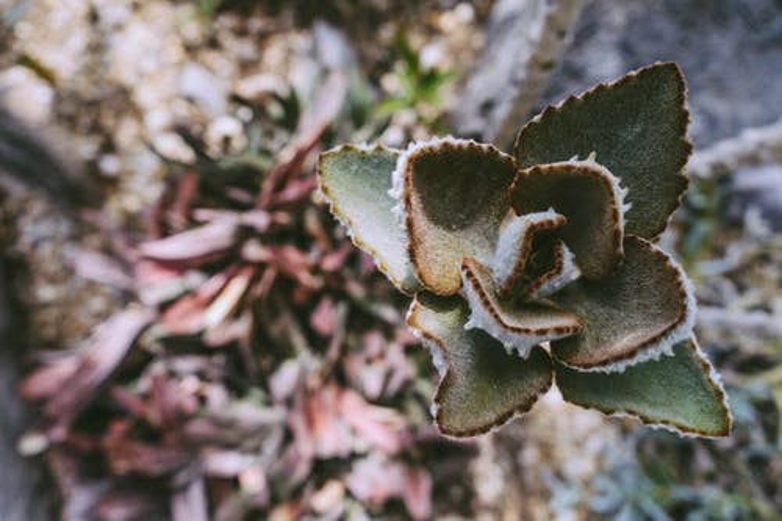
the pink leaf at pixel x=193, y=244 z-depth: 46 cm
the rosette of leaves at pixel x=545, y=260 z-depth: 23 cm
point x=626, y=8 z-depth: 55 cm
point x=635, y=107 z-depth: 21 cm
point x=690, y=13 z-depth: 56 cm
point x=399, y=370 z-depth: 49 cm
